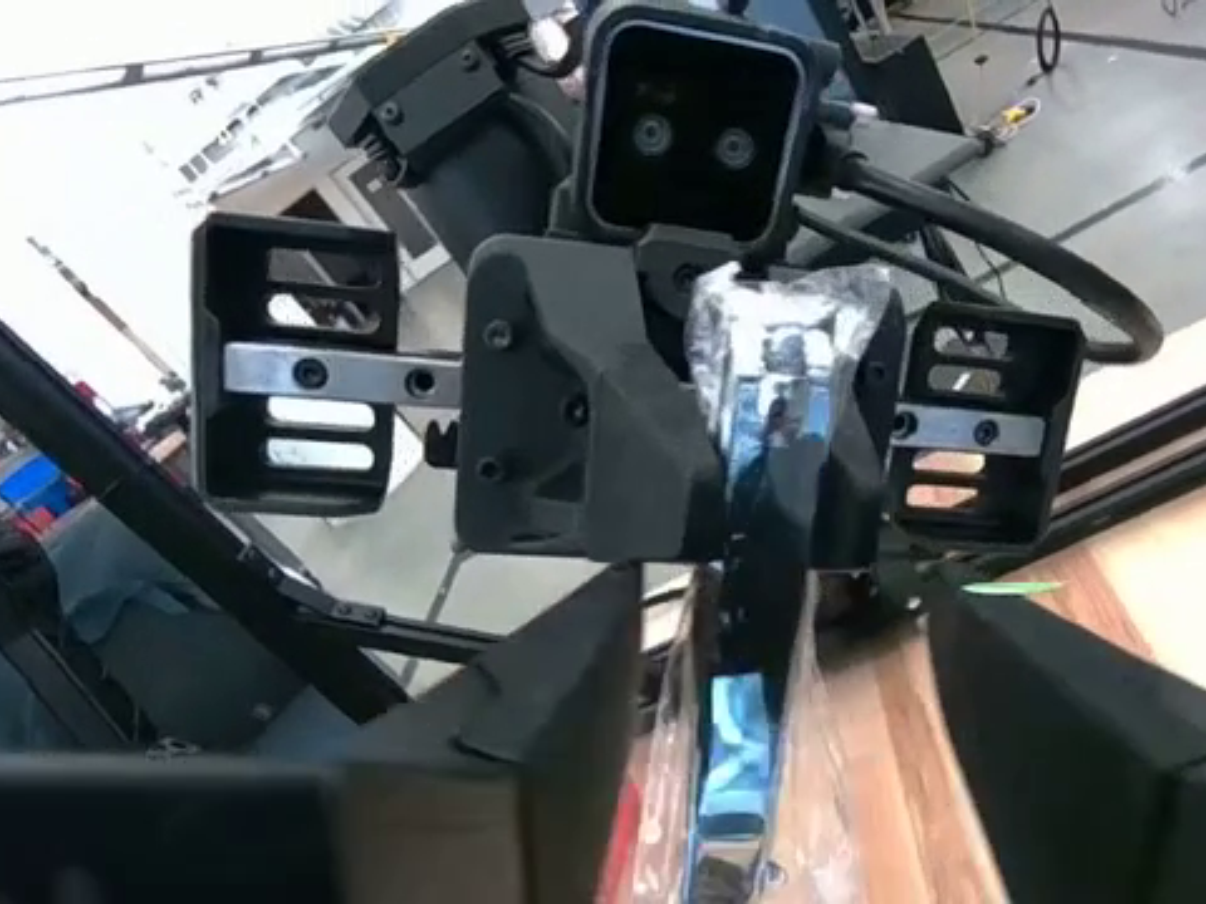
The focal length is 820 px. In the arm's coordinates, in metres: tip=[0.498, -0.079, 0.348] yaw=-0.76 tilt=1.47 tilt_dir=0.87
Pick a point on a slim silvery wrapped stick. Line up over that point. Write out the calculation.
Slim silvery wrapped stick: at (755, 377)
Spot straight below the gripper: (787, 594)
Offset right in the image ≈ 0.012 m, ignoring height (the point only appears left of the landing spot because of the viewpoint)
Offset up in the image ≈ -0.002 m
Image right, in the arm's axes = (cos(yaw), sin(yaw)) = (cos(-0.76), sin(-0.76)) = (0.725, -0.689)
Image up, in the arm's axes = (-sin(yaw), cos(yaw)) = (0.689, 0.725)
Move = offset right × image right + offset up × image up = 0.012 × (0.725, -0.689) + (-0.002) × (0.689, 0.725) = (0.007, -0.010) m
New position = tip + move = (0.498, -0.079) + (0.007, -0.010) = (0.505, -0.089) m
Distance to move = √(0.007² + (-0.010)²) = 0.012 m
Lined up before the move (within 0.02 m)? 0.012 < 0.02, so yes
